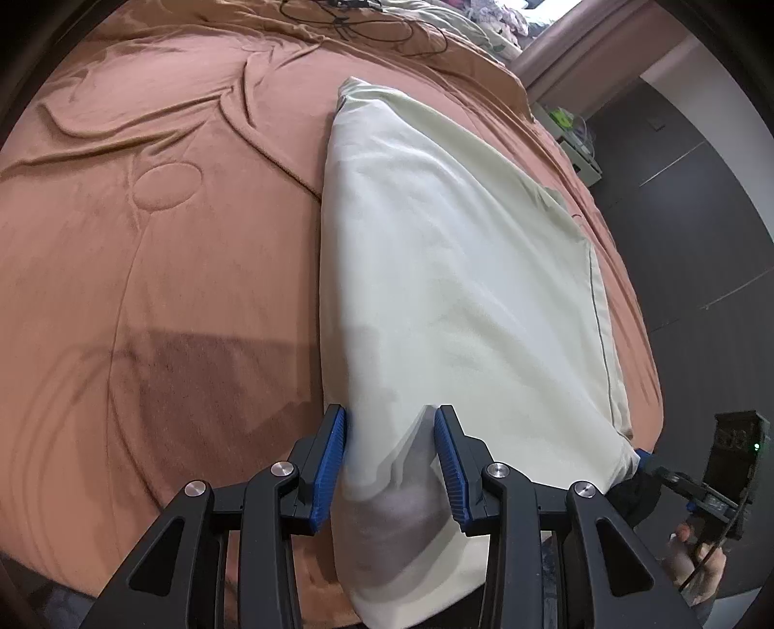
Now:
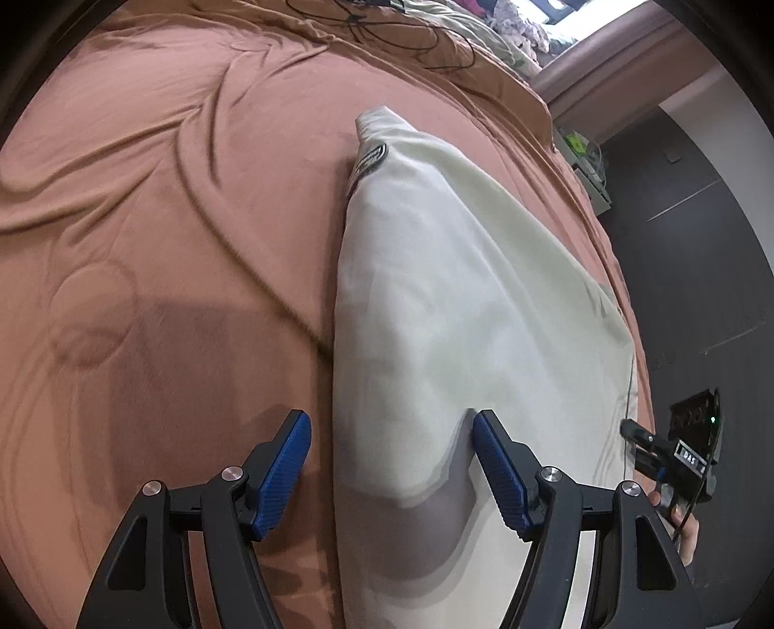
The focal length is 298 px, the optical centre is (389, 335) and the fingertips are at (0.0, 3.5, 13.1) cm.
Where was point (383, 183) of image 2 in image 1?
[351, 119]
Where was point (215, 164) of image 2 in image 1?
[250, 116]
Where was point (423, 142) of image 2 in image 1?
[381, 94]
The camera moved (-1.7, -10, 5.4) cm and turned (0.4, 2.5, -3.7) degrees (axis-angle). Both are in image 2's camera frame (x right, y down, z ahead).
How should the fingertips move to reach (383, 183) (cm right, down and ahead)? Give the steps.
In image 1: (351, 119)
Lens distortion: too large to triangulate
Depth by eye ≈ 12.6 cm
Right of the camera ≈ -0.3 cm
Down from the camera ≈ -7.1 cm
From the fingertips = (right, down, depth) − fingertips = (-0.3, -7.1, 12.6) − (0.0, 3.5, 13.1) = (-0.3, -10.6, -0.5) cm
Would closing now pinch that exact spot? no
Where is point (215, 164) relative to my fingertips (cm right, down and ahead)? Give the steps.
In image 1: (250, 116)
Lens distortion: too large to triangulate
Depth by eye ≈ 13.2 cm
Right of the camera ≈ -10.3 cm
Down from the camera ≈ -10.1 cm
From the fingertips = (right, down, depth) − fingertips = (-10.3, -10.1, 13.2) − (0.0, 3.5, 13.1) = (-10.3, -13.6, 0.1) cm
Would closing now pinch that exact spot? no
